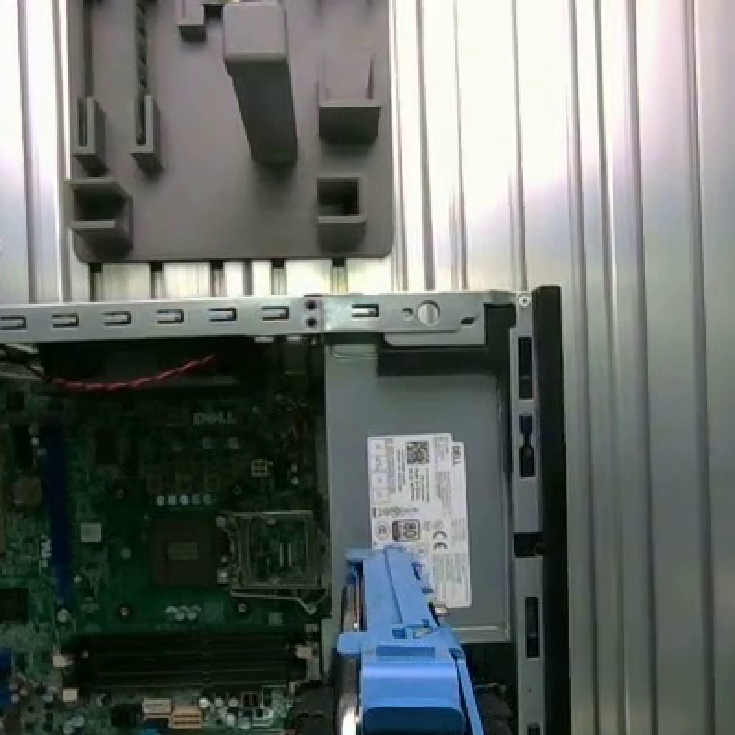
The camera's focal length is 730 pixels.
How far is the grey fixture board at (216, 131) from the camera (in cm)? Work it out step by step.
Real span: about 19.8 cm
Edges: (72, 131), (389, 131)
Span in the image = 389 - 72 = 317 px
Depth = focal length * real span / span in the image = 730 * 19.8 / 317 = 45.6 cm
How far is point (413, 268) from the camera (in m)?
0.477
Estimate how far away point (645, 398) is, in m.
0.480
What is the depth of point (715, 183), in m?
0.480
